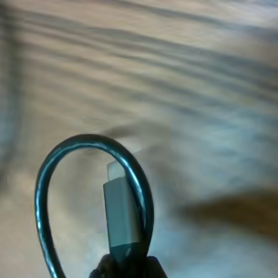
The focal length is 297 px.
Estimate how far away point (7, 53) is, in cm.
14.8
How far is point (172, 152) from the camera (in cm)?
11.8
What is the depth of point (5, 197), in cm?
16.4
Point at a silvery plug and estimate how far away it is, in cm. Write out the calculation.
Pixel: (121, 211)
Edges: (117, 163), (127, 257)
Apparent size = sqrt((127 - 117)^2 + (257 - 163)^2) = 95 px
Physical size: about 3.0 cm
Depth = focal length * physical size / apparent size = 297 * 3.0 / 95 = 9.4 cm
